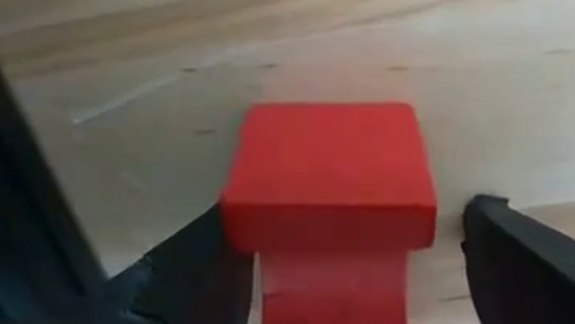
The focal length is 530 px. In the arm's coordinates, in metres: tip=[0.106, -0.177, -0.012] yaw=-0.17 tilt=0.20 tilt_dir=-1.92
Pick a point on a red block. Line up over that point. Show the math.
Red block: at (327, 200)
Where the gripper would land: (360, 213)
Gap right in the picture ~ -0.007 m
Gap up in the picture ~ 0.025 m
Picture right, in the arm's axes = (cos(yaw), sin(yaw)) = (cos(-0.17), sin(-0.17)) = (0.986, -0.169)
Picture up, in the arm's axes = (-sin(yaw), cos(yaw)) = (0.169, 0.986)
Move = gap right * picture right + gap up * picture up = -0.007 * (0.986, -0.169) + 0.025 * (0.169, 0.986) = (-0.003, 0.026) m
New position = tip + move = (0.106, -0.177) + (-0.003, 0.026) = (0.103, -0.151) m
Distance to move = sqrt((-0.003)**2 + 0.026**2) = 0.026 m
Lined up before moving (within 0.02 m)? 0.026 >= 0.02, so no
